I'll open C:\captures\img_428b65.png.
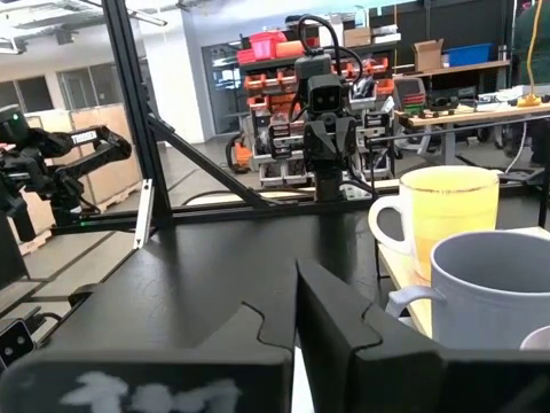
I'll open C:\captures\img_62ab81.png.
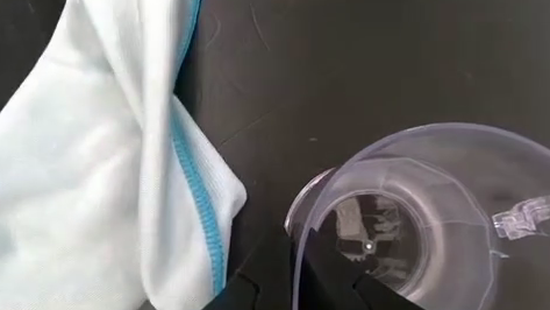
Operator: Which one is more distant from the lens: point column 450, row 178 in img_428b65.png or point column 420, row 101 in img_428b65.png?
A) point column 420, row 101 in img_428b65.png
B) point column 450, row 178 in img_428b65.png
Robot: A
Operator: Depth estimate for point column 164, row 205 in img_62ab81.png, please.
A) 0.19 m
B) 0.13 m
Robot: B
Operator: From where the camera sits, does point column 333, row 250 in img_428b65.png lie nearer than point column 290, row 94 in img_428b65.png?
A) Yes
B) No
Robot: A
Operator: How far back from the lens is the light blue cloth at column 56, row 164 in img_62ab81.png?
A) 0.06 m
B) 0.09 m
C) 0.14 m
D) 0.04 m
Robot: C
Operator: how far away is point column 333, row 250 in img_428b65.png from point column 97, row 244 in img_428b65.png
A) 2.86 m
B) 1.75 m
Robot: A
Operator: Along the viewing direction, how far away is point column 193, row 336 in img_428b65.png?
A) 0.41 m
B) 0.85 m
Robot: A
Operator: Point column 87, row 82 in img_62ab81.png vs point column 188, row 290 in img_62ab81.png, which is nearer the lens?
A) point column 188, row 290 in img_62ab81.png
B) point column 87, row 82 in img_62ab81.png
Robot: A
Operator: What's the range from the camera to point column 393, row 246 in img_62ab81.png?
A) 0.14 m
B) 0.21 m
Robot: A
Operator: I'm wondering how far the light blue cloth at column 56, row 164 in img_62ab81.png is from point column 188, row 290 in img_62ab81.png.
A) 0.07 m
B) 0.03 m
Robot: A
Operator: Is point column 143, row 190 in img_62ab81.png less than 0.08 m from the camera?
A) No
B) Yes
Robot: A
